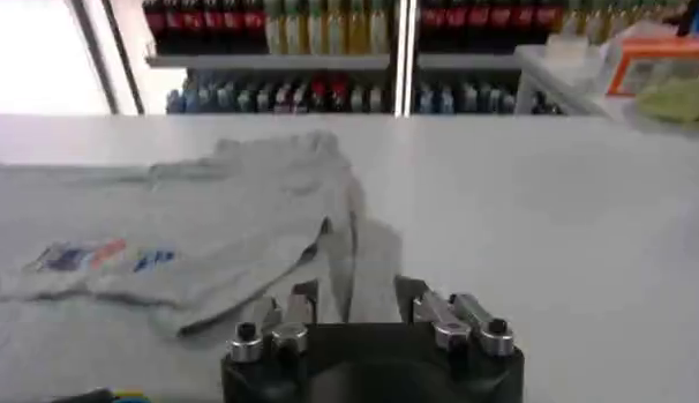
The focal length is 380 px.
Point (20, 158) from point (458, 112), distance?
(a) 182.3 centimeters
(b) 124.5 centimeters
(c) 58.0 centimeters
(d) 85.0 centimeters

b

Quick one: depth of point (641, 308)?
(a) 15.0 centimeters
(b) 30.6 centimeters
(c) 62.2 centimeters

b

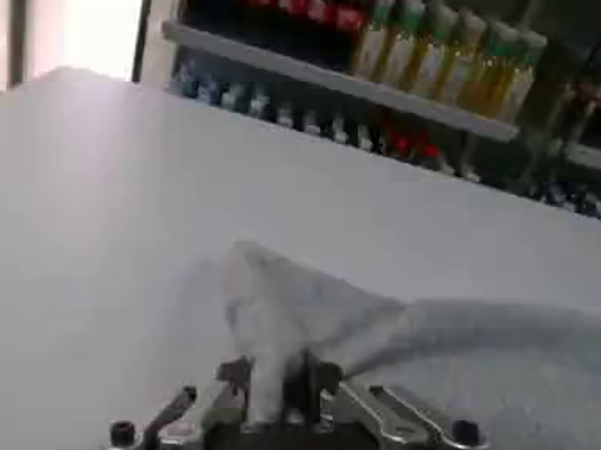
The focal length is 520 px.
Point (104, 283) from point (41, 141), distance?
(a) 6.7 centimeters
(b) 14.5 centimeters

b

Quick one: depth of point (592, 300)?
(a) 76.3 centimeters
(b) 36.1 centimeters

b

